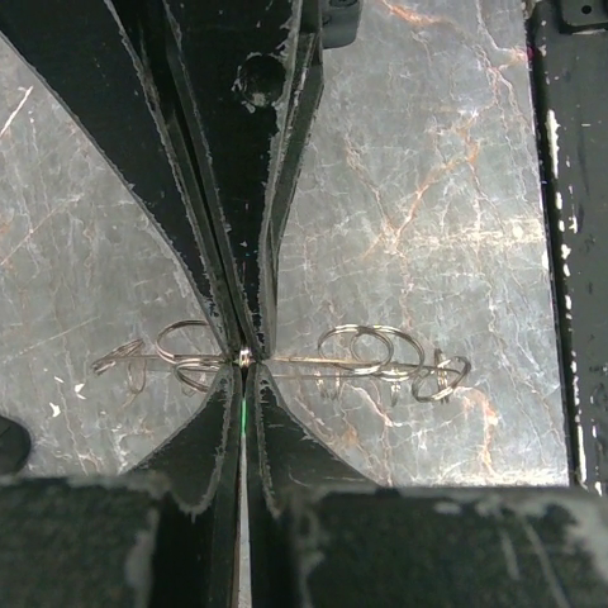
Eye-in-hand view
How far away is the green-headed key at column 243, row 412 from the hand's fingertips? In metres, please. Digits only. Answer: 0.041
